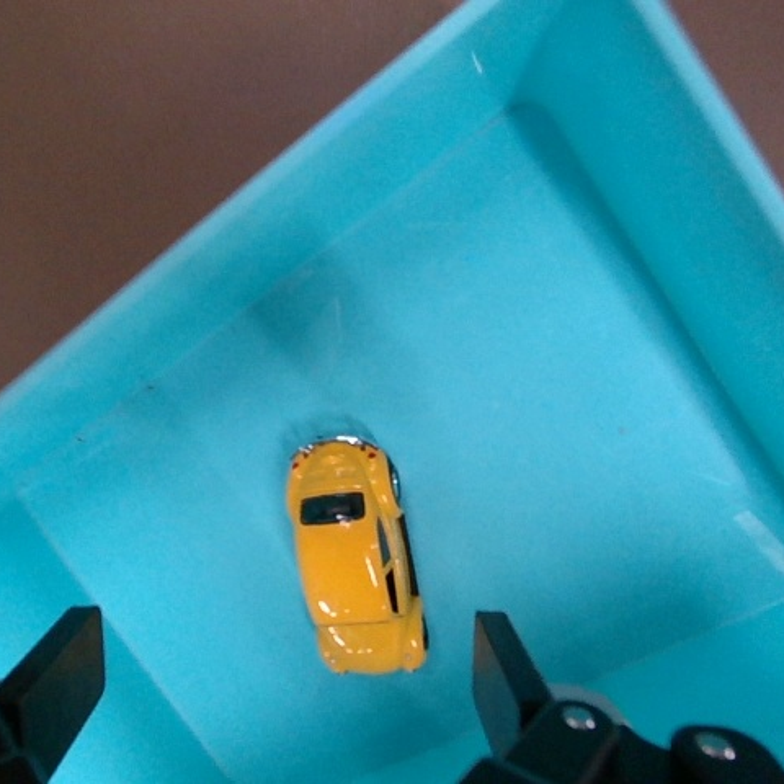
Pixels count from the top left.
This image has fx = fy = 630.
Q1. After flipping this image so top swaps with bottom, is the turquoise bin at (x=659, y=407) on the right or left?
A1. right

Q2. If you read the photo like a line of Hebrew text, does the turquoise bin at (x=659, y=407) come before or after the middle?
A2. before

